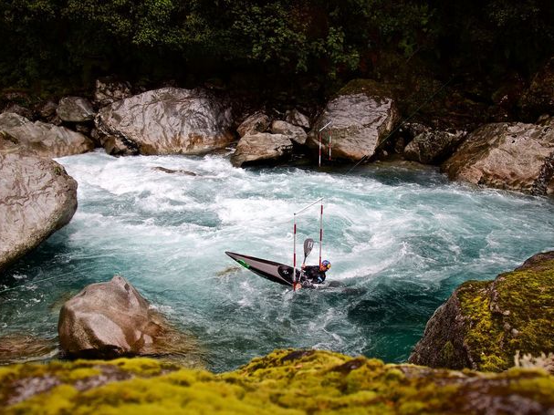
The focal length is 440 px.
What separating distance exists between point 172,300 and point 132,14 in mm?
13434

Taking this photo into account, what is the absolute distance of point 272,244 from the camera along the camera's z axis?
10.3m

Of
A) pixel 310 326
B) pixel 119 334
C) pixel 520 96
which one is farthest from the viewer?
pixel 520 96

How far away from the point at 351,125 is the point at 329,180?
2.36 meters

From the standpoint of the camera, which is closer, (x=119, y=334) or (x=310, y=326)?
(x=119, y=334)

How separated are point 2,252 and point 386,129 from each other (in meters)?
12.2

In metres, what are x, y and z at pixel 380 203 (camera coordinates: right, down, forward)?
(2.94, -0.10, 12.63)

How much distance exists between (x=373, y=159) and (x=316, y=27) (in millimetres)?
5826

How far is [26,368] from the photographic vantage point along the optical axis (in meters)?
2.42

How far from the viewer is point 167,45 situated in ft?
57.7

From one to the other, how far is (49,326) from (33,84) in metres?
16.0

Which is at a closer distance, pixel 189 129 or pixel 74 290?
pixel 74 290

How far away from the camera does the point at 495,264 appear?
957 cm

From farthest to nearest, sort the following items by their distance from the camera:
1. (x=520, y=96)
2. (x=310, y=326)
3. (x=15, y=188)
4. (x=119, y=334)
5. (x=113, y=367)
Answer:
1. (x=520, y=96)
2. (x=15, y=188)
3. (x=310, y=326)
4. (x=119, y=334)
5. (x=113, y=367)

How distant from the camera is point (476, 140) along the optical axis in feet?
47.8

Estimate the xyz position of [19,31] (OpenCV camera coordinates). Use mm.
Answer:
(-11215, -7676, 18793)

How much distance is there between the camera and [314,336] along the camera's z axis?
7296 millimetres

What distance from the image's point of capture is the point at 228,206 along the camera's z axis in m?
12.3

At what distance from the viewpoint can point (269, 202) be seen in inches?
495

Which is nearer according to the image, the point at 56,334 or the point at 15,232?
the point at 56,334

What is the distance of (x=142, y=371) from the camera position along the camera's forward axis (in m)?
2.60

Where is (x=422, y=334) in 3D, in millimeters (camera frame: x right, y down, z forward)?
(2421, 2118, 7405)

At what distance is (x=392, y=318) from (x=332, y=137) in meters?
8.60
